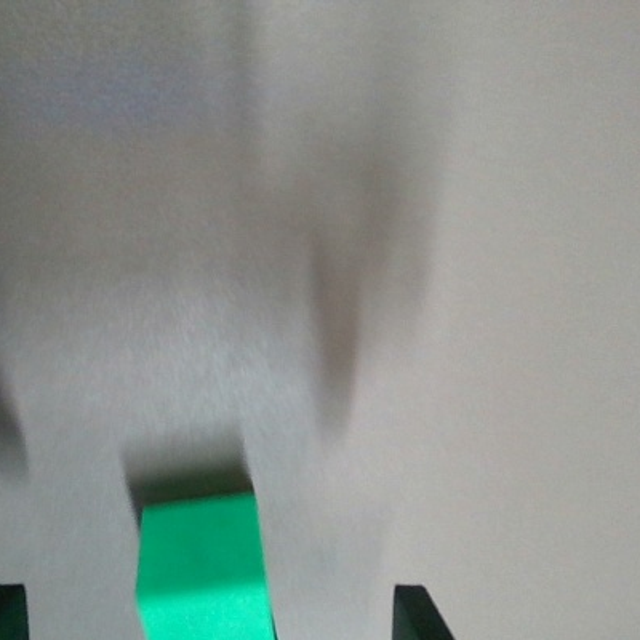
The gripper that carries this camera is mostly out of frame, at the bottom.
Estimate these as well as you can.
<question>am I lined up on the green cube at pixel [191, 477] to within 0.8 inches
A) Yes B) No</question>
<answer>B</answer>
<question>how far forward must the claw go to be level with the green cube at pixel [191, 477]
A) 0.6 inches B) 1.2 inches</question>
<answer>B</answer>
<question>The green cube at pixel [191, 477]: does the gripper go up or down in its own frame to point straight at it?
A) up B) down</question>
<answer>A</answer>
